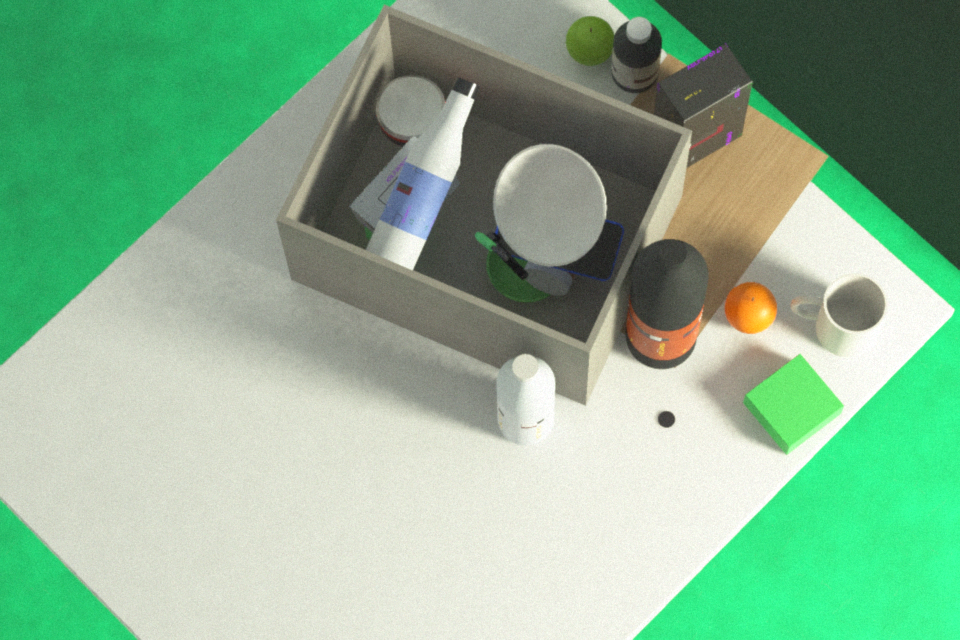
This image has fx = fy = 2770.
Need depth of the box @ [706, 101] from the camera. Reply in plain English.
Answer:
The depth is 3.32 m.
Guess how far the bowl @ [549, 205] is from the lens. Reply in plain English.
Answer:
3.31 m, roughly.
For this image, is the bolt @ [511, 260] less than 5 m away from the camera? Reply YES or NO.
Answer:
YES
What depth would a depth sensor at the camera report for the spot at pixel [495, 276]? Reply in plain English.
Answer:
3.42 m from the camera.
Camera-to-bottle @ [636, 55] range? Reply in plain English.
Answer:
3.41 m, roughly.
